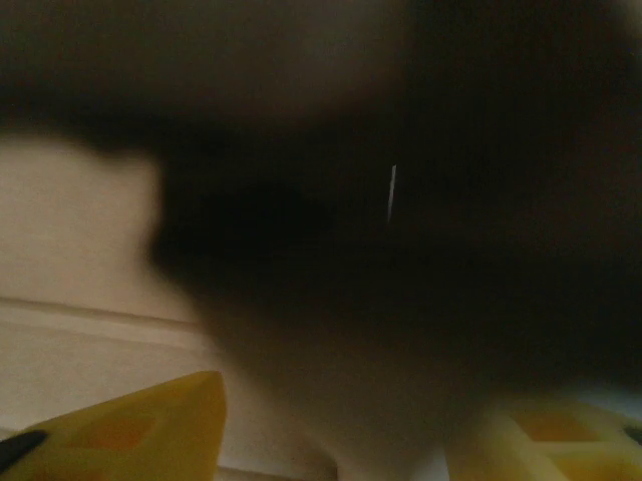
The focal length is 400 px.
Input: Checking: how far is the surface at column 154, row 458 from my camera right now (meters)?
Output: 0.061 meters
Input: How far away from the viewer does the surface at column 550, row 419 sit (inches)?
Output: 2.8 inches
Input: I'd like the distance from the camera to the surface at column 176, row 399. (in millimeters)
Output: 76 millimeters
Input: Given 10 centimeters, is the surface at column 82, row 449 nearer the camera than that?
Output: yes
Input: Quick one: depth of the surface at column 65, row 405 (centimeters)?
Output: 14.8 centimeters
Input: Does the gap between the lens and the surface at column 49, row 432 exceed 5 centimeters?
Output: yes
